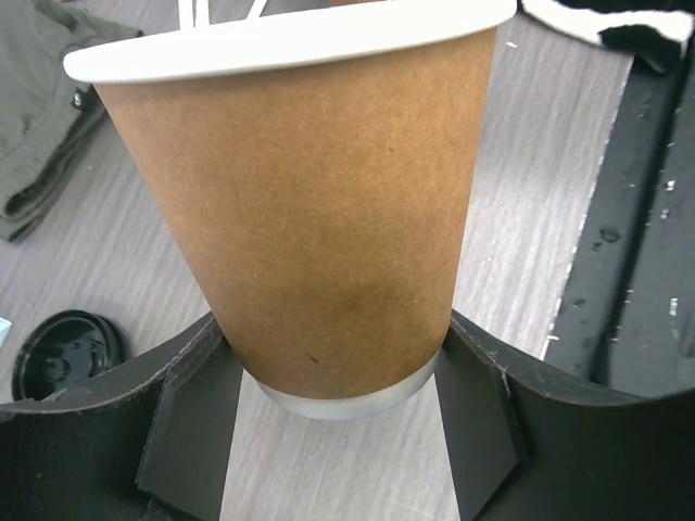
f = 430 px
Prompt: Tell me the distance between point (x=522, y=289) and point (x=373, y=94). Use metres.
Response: Close to 0.292 metres.

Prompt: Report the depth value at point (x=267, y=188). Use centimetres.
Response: Approximately 7.0 centimetres.

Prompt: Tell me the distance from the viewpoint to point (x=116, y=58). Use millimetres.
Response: I'd say 61 millimetres.

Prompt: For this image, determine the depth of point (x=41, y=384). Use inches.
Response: It's about 13.5 inches away.

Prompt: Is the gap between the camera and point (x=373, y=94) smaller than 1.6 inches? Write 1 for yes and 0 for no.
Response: 0

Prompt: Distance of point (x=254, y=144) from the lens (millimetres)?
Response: Depth: 65 millimetres.

